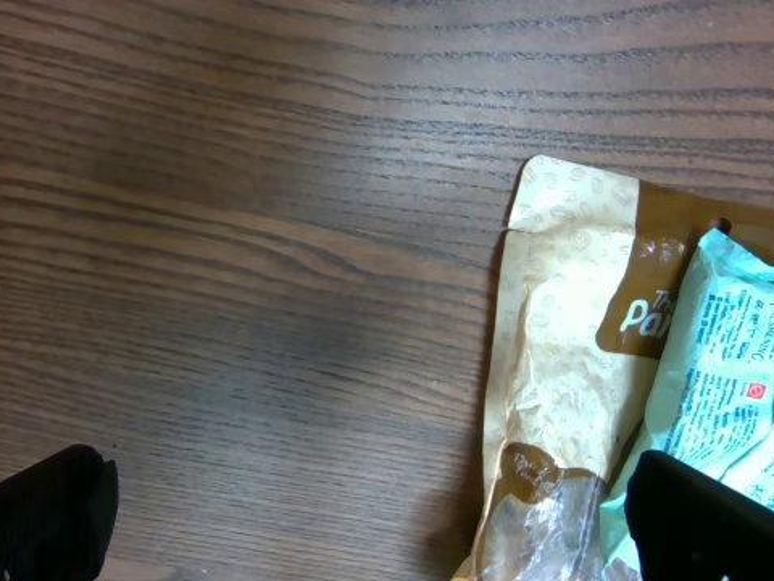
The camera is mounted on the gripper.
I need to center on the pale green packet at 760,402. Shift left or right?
Right.
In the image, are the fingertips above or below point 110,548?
Above.
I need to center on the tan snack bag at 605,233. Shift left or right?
Right.
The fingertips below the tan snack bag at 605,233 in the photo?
Yes.
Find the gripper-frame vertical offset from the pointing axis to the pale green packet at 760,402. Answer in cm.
4 cm down.
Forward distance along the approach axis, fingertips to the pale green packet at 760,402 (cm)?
7 cm.
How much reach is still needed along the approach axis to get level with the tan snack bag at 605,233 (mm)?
107 mm.
